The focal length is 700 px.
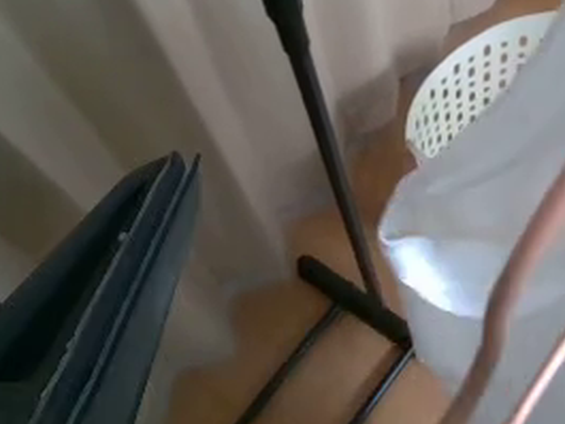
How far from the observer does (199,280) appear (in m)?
1.19

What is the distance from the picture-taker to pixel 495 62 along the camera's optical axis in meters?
1.22

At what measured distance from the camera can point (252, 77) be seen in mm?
1019

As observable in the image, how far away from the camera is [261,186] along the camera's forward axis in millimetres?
1186

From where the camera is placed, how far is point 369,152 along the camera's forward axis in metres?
1.50

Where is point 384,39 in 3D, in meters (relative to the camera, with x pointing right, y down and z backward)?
(0.198, -0.331, -1.303)

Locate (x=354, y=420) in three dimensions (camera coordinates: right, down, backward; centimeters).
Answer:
(12.7, 35.9, -118.8)

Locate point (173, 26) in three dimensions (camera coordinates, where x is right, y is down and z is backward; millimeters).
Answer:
(-123, -219, -842)

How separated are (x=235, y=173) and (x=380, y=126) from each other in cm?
53.4

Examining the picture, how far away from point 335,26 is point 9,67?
587 millimetres

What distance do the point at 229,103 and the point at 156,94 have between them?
148mm

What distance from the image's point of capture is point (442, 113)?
121.5 cm

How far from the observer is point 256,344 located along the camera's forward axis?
1.32 metres

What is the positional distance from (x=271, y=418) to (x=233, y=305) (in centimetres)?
23.5

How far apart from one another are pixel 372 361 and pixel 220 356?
0.28 m

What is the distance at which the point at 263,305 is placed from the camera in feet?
4.46

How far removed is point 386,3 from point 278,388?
72.3 cm

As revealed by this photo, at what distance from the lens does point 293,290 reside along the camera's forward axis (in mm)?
1359
